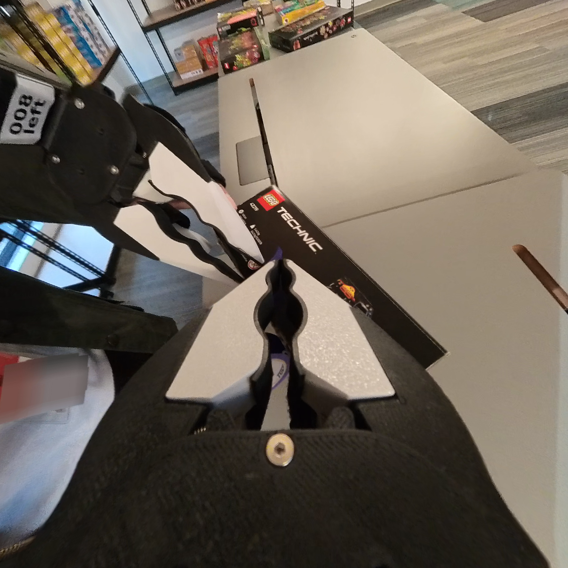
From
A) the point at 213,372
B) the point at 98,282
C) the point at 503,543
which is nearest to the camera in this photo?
the point at 503,543

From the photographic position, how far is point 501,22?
2.348 meters

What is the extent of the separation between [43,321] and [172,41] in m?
4.552

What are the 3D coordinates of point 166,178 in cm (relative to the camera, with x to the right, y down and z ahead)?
(-7.8, -7.0, 15.9)

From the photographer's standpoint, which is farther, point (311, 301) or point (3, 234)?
point (3, 234)

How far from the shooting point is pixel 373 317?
0.461ft

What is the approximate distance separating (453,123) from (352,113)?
0.310 metres

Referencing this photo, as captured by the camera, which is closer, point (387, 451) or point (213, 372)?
point (387, 451)

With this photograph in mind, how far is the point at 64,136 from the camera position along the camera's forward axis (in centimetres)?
15.5

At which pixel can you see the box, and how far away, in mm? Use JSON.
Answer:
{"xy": [322, 261], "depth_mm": 168}

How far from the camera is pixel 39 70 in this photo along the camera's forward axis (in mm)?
139

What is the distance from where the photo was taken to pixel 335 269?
162 millimetres

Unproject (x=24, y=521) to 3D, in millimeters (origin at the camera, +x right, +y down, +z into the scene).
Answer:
(-269, 246, 247)

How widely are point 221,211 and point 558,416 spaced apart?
0.458 meters

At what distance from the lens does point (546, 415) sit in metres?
0.299

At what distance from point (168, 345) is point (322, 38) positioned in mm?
1787

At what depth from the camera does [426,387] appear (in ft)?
0.218

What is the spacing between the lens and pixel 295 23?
4.316 feet
